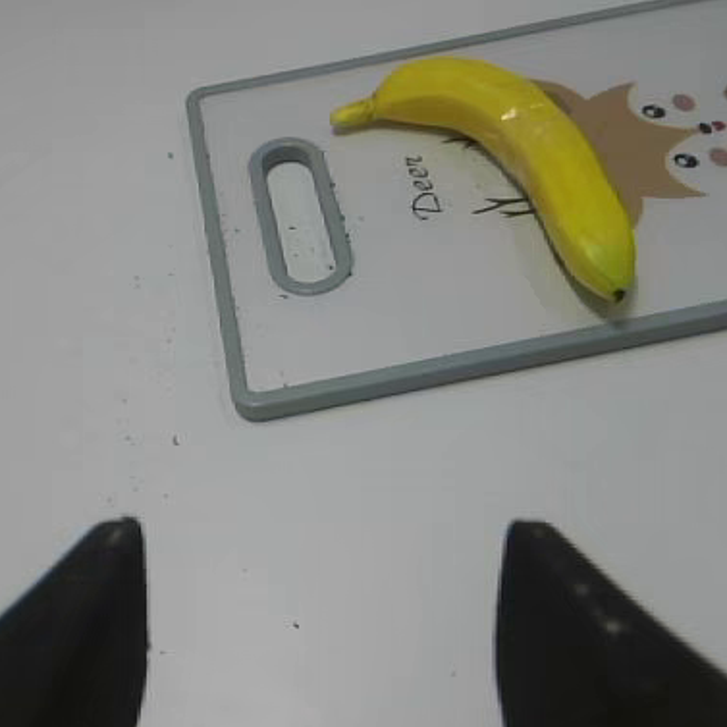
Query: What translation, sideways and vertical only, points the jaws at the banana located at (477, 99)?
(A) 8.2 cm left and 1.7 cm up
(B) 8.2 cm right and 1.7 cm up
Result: B
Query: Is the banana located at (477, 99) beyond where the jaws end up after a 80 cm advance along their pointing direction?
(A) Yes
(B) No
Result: B
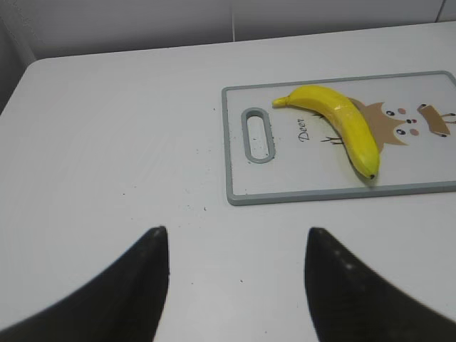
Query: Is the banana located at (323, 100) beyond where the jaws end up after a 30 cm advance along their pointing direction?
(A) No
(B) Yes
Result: B
